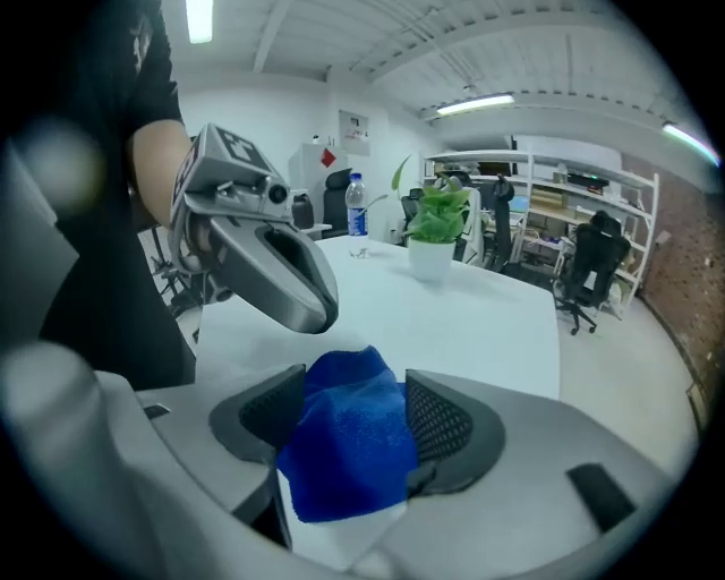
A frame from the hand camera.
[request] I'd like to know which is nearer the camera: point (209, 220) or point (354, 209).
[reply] Point (209, 220).
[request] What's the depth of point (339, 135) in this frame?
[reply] 1744 millimetres.
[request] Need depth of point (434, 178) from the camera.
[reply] 2873 millimetres.
